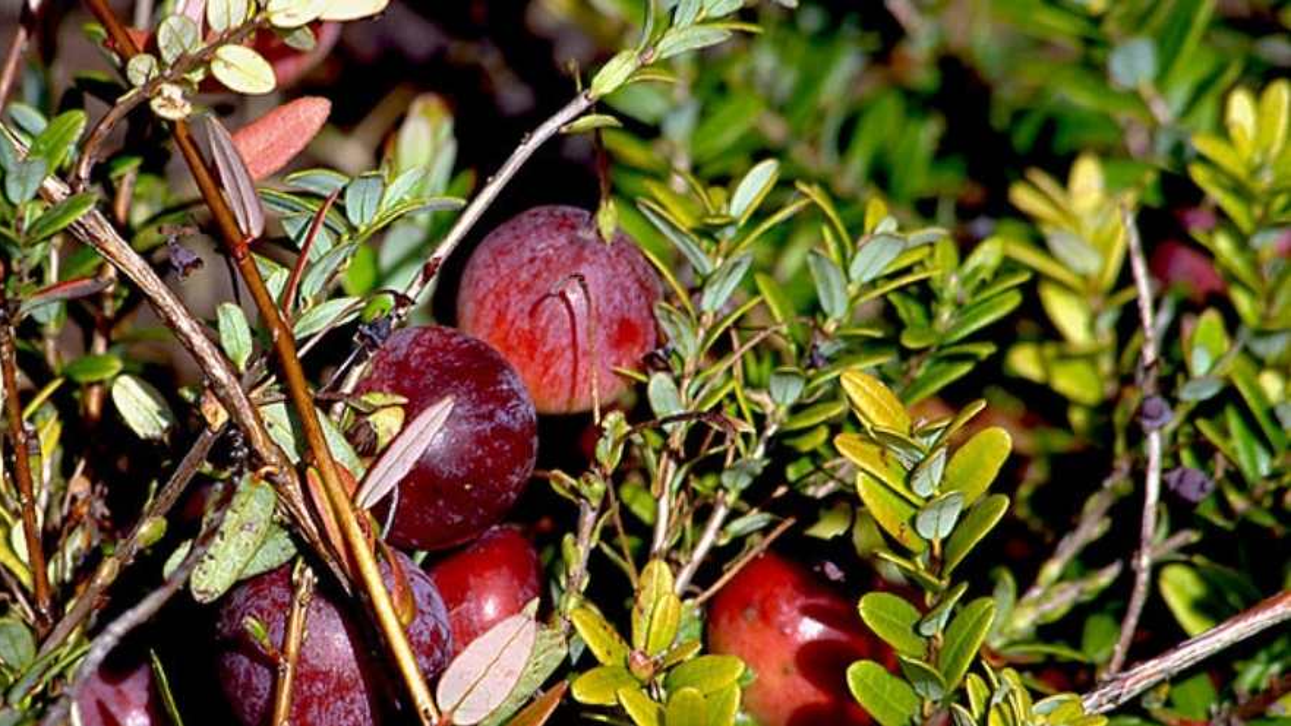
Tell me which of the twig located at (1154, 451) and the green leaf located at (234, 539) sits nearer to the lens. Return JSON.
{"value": "green leaf"}
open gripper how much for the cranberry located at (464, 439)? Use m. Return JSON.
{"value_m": 0.013}
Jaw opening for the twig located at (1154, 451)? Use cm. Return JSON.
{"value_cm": 0.1}
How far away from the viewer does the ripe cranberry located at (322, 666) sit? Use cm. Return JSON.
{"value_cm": 17.3}
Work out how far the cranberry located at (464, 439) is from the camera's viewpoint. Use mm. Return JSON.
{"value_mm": 179}
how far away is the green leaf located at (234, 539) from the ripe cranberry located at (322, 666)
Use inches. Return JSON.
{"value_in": 0.4}
